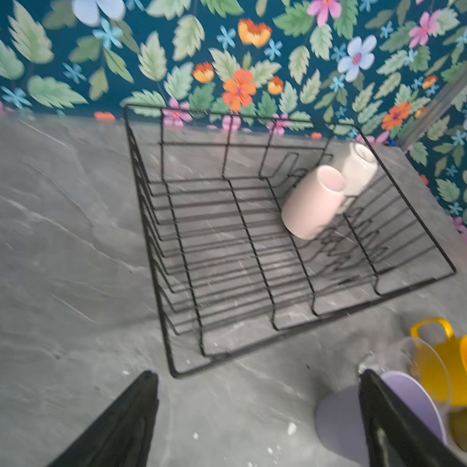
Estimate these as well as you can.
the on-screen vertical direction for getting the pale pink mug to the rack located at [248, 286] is down
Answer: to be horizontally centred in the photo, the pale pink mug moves left.
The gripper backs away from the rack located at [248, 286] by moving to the right.
